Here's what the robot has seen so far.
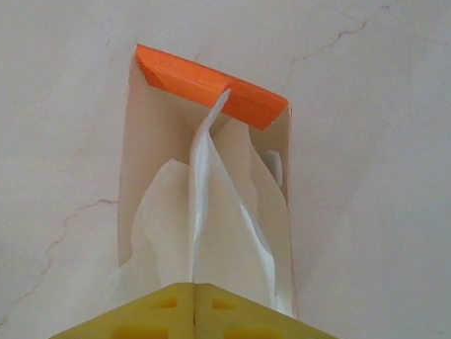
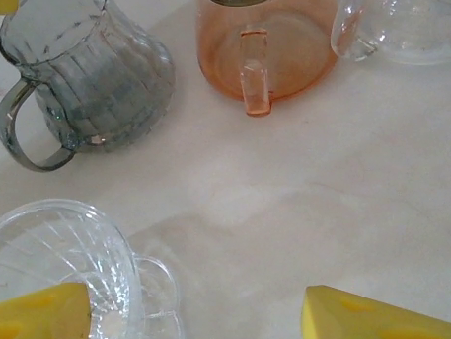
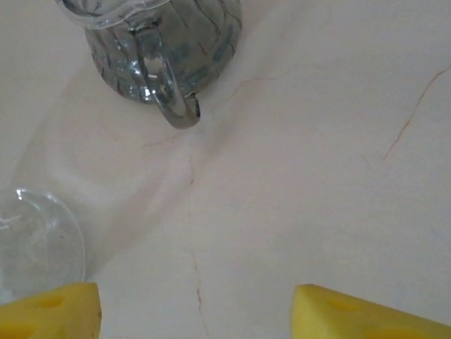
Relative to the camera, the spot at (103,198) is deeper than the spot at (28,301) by 0.20 metres.
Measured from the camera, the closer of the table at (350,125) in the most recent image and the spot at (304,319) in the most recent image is the spot at (304,319) in the most recent image.
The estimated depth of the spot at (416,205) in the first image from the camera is 0.25 metres.
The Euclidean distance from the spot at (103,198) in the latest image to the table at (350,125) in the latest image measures 0.18 metres.
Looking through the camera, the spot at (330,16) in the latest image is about 0.27 metres away.
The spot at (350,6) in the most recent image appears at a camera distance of 0.27 metres.
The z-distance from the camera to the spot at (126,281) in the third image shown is 0.26 metres.
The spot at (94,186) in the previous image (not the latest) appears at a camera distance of 0.28 metres.
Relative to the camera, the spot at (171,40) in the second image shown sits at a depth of 0.33 metres.
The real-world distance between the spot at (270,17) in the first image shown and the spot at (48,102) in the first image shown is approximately 0.16 metres.
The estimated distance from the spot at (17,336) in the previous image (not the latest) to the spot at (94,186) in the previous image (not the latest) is 0.23 metres.
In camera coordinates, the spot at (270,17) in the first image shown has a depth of 0.26 metres.
